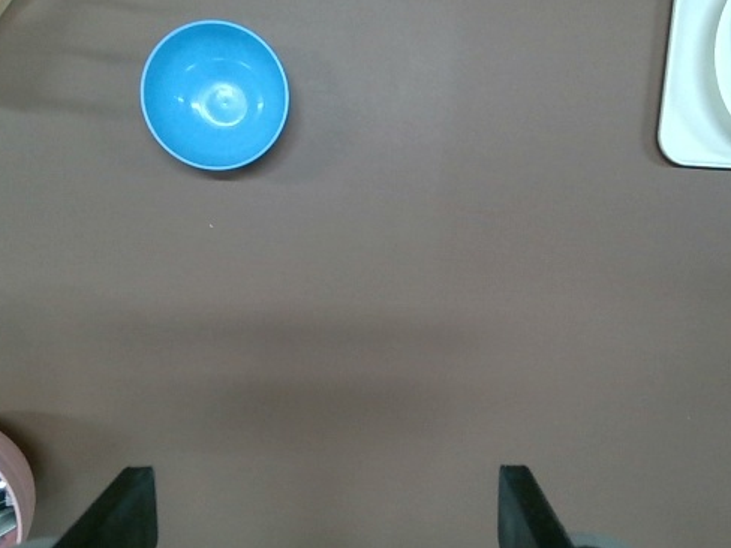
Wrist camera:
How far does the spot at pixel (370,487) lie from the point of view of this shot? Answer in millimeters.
664 millimeters
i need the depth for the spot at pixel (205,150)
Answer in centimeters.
57.2 centimeters
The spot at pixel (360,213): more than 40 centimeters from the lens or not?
yes
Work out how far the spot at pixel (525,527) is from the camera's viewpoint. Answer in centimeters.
12.3 centimeters
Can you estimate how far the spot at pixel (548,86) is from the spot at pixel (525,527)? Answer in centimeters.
56.6 centimeters
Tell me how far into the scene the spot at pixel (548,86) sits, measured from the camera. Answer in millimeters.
604 millimeters
